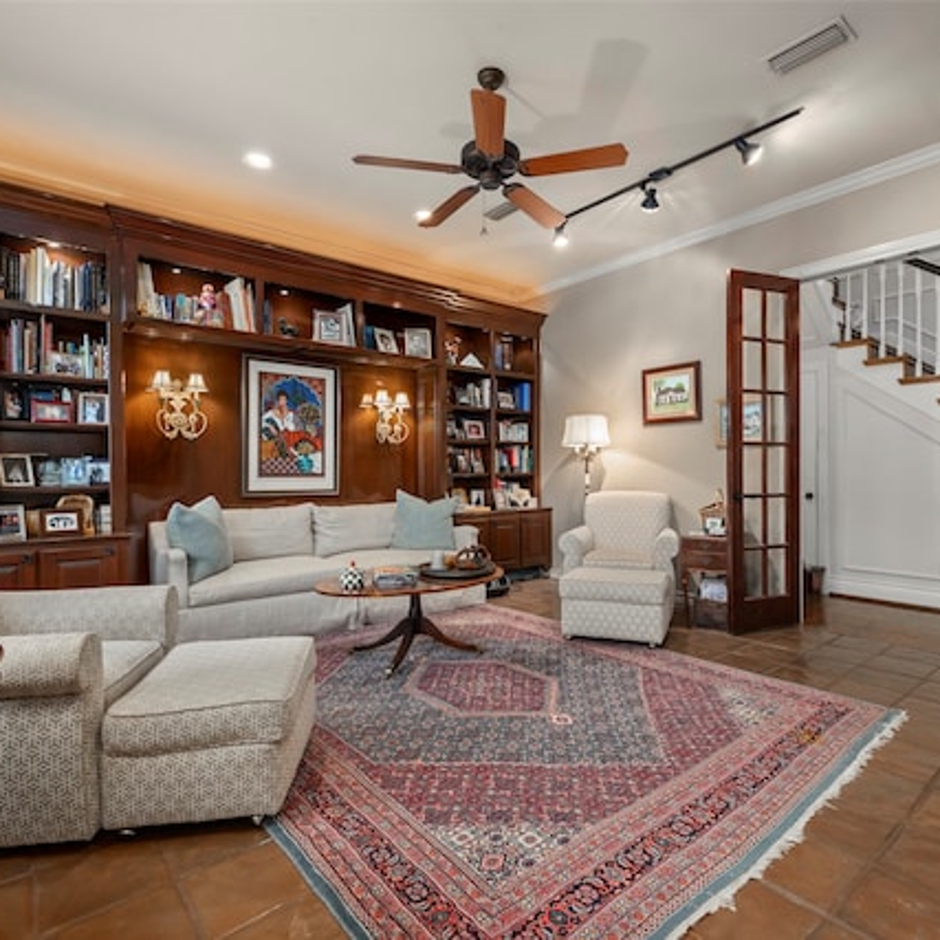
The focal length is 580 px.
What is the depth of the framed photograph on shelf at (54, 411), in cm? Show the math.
Edges: (30, 411), (73, 412)
Real span ≈ 26.6 cm
Apparent span = √((73 - 30)² + (412 - 411)²) = 43 px
Depth = focal length × real span / apparent span = 580 × 26.6 / 43 = 358.8 cm
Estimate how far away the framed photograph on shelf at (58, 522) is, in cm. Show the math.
Edges: (40, 522), (82, 522)
Real span ≈ 25.1 cm
Apparent span = 82 - 40 = 42 px
Depth = focal length × real span / apparent span = 580 × 25.1 / 42 = 346.6 cm
